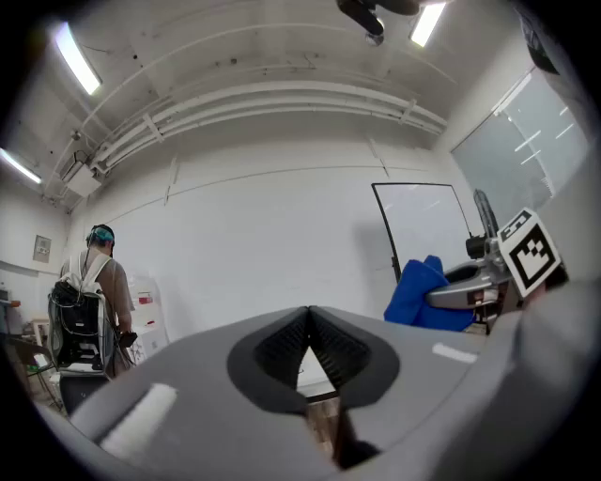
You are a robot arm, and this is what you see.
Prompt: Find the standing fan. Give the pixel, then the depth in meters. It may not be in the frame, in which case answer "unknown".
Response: unknown

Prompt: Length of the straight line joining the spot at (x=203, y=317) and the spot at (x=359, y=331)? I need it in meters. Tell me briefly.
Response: Estimated: 1.336 m.

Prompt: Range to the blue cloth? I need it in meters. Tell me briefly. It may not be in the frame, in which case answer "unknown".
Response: Roughly 0.175 m.

